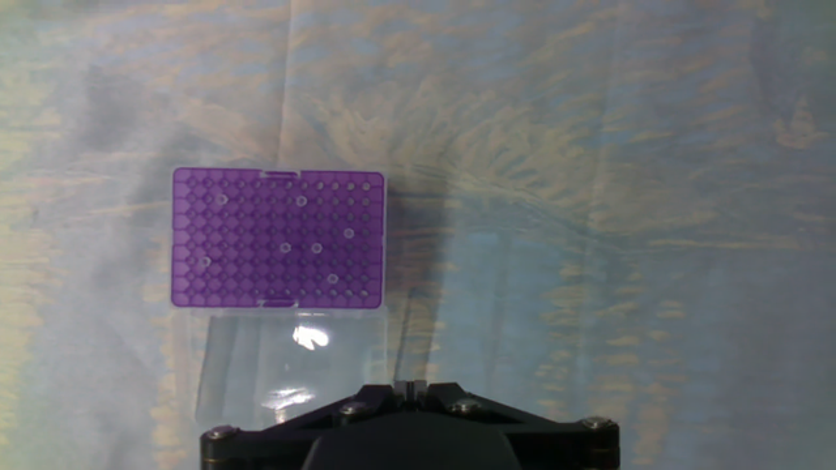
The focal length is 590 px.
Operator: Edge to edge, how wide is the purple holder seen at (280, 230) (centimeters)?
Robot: 7.8 centimeters
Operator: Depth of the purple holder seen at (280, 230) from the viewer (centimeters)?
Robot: 33.8 centimeters
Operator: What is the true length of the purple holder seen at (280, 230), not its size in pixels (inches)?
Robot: 4.7 inches
